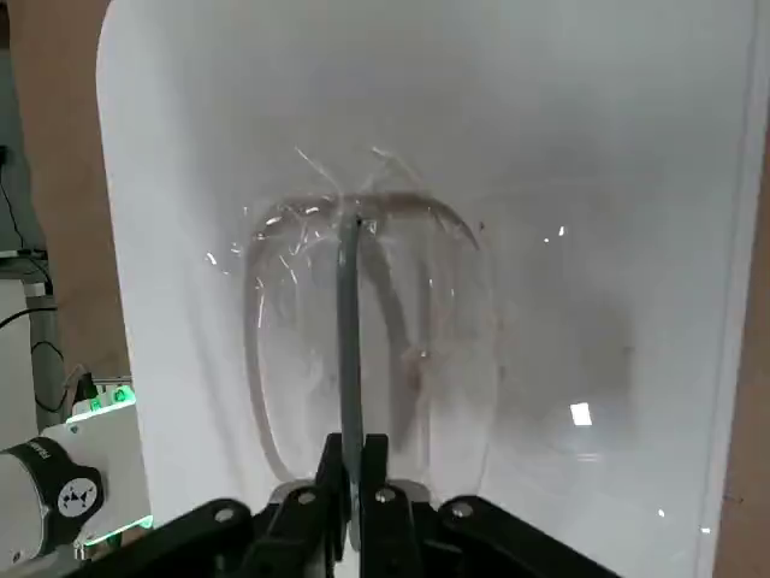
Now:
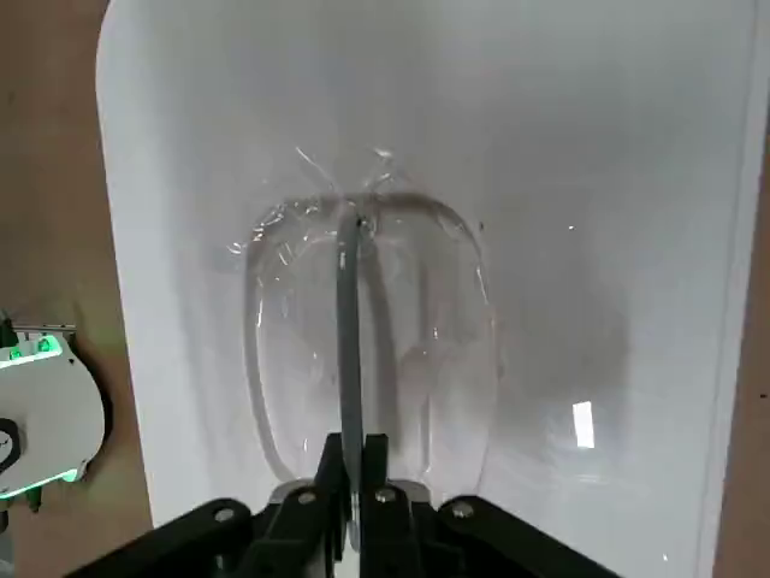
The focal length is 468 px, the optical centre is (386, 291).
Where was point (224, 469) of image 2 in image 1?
hidden
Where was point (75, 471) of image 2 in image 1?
[152, 517]
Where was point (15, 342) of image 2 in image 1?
[95, 394]
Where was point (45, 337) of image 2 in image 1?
[120, 388]
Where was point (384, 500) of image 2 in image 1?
on the gripper
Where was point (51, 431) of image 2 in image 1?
[130, 478]
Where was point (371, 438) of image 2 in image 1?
on the gripper
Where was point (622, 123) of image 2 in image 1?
[678, 127]
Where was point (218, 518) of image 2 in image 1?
on the gripper
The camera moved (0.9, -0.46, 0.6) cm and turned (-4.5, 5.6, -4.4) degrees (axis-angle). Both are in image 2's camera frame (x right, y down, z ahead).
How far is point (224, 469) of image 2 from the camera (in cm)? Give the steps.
Same point in image 1: hidden, so can't triangulate
Depth ≈ 20.7 cm
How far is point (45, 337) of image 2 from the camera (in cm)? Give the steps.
Same point in image 1: (120, 388)
Lens distortion: small
With the camera's turn undone = (120, 388) rotated by (4.5, -5.6, 4.4) degrees = (54, 332)
Shift in x = 54 - 45 = 9 px, too small to triangulate
Depth ≈ 57.0 cm
